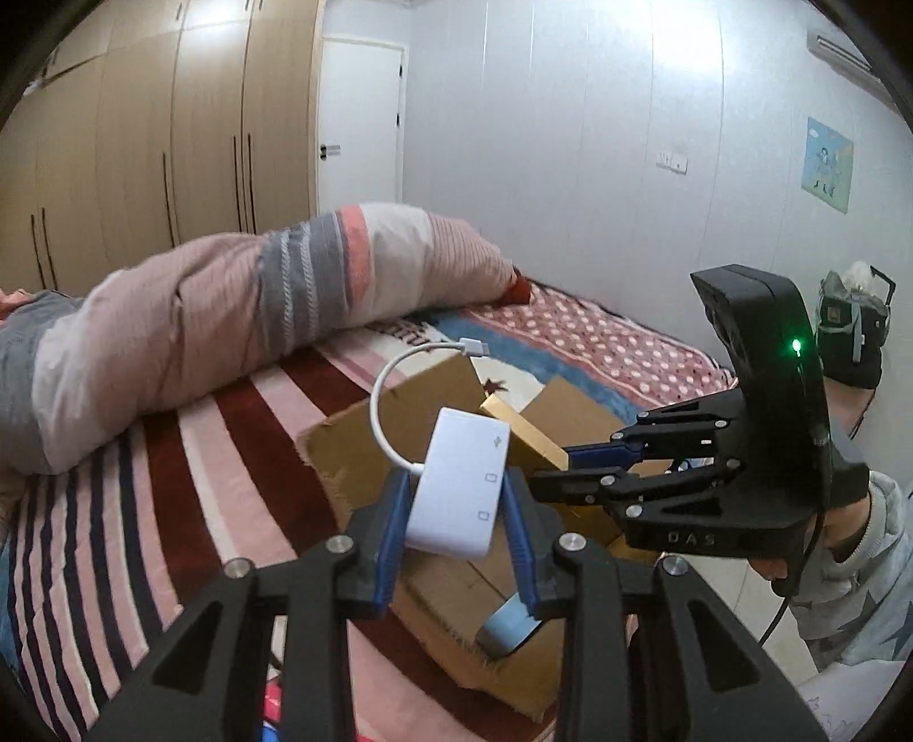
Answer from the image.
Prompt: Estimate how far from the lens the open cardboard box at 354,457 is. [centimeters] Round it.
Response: Estimated at 22 cm.

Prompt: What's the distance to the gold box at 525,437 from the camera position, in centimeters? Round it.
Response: The depth is 19 cm.

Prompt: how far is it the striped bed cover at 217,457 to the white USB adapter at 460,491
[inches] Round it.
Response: It's about 17 in.

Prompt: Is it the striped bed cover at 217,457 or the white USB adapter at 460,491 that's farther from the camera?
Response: The farther one is the striped bed cover.

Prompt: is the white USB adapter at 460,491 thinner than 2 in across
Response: Yes

